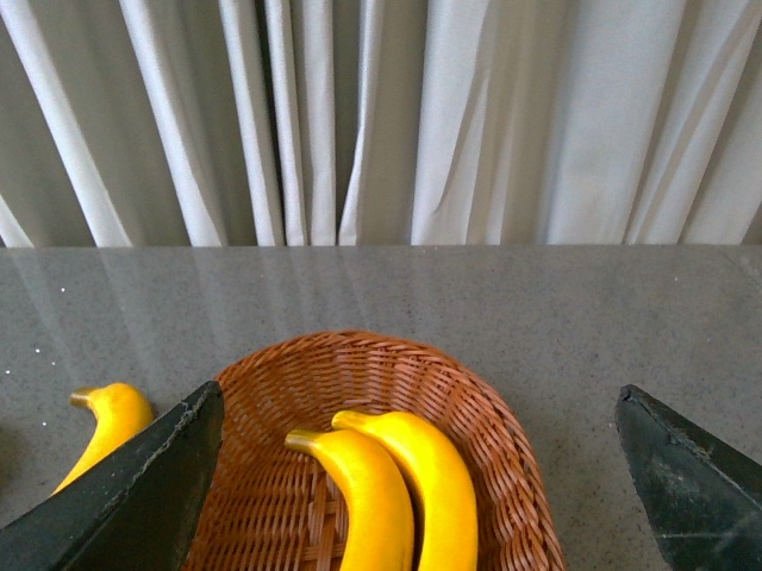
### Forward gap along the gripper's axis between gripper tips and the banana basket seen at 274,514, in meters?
About 0.123 m.

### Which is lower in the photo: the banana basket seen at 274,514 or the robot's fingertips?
The banana basket seen at 274,514.

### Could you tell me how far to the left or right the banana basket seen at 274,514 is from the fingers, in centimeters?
8.0 cm left.

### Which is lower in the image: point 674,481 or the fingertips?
Point 674,481.

